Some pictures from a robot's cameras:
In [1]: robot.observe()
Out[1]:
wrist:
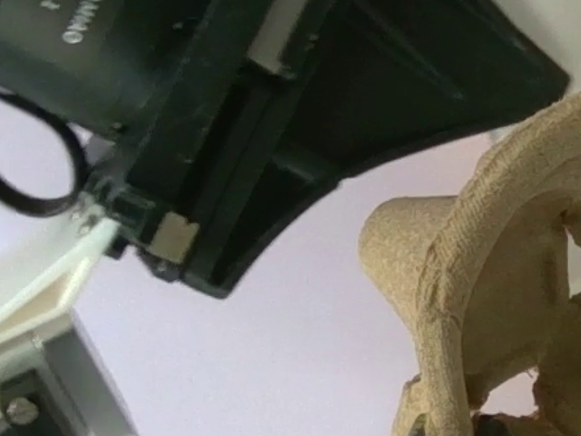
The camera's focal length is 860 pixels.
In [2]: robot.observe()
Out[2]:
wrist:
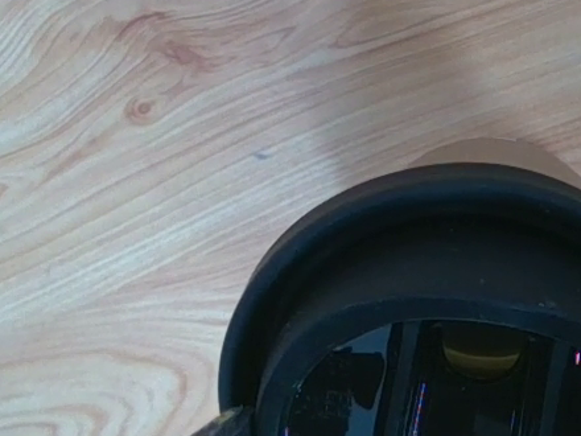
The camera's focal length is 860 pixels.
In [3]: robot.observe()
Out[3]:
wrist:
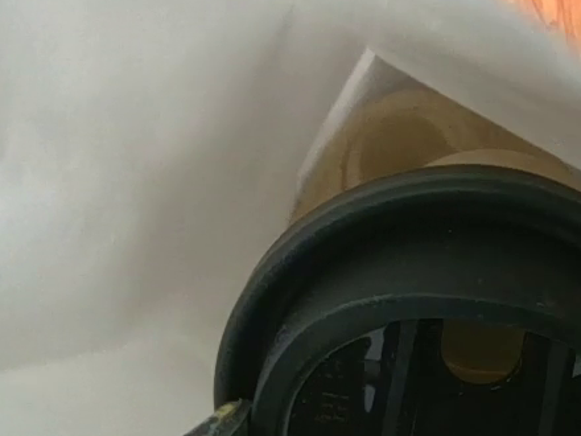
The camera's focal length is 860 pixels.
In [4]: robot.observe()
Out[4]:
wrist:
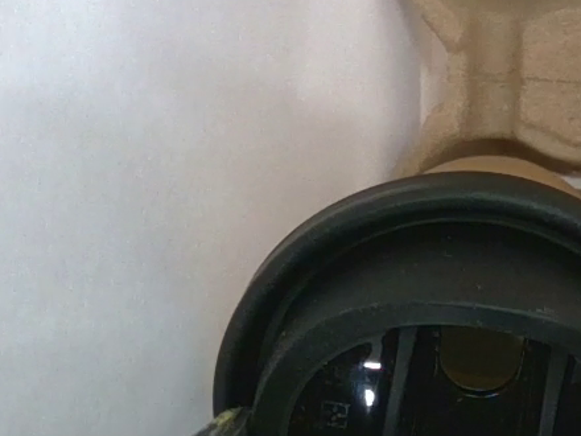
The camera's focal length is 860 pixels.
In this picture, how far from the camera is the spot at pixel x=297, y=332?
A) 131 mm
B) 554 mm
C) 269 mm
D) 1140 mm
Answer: A) 131 mm
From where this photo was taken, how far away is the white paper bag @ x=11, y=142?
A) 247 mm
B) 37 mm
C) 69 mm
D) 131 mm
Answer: A) 247 mm
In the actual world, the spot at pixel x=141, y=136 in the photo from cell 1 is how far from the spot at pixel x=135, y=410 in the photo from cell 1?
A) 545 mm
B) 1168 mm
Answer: A) 545 mm
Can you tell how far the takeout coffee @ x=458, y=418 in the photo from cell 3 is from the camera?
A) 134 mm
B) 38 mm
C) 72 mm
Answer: A) 134 mm
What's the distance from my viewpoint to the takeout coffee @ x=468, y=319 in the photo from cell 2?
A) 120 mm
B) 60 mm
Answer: A) 120 mm
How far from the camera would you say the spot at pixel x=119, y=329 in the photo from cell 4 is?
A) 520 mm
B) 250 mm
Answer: B) 250 mm
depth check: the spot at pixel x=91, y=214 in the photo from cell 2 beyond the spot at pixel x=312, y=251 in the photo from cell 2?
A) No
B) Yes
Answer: B) Yes
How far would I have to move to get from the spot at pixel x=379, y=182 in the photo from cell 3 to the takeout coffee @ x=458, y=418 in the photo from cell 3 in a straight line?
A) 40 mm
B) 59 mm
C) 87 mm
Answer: A) 40 mm
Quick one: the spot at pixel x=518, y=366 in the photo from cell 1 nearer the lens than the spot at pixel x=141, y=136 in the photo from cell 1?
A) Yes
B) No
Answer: A) Yes
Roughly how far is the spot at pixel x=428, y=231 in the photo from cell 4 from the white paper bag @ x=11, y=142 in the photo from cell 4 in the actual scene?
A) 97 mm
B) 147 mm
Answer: B) 147 mm
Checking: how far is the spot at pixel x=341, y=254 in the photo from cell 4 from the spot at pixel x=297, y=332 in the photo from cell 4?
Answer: 16 mm
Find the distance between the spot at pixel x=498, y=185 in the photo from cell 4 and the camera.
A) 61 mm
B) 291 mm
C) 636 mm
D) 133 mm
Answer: D) 133 mm
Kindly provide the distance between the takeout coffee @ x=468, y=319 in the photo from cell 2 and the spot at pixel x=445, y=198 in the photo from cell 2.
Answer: 23 mm
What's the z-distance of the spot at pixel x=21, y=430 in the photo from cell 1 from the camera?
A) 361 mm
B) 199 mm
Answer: B) 199 mm
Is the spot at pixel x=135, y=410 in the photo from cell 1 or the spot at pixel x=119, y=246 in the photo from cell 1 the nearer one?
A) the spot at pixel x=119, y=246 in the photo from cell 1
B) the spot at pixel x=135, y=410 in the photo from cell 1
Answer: A) the spot at pixel x=119, y=246 in the photo from cell 1
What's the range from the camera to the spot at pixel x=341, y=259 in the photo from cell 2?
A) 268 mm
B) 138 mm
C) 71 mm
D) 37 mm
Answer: B) 138 mm
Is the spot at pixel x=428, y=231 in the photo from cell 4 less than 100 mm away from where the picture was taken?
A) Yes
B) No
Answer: B) No
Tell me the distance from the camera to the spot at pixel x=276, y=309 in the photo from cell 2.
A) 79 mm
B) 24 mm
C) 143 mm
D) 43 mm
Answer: C) 143 mm
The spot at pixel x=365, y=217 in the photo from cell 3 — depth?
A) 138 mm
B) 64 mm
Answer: A) 138 mm
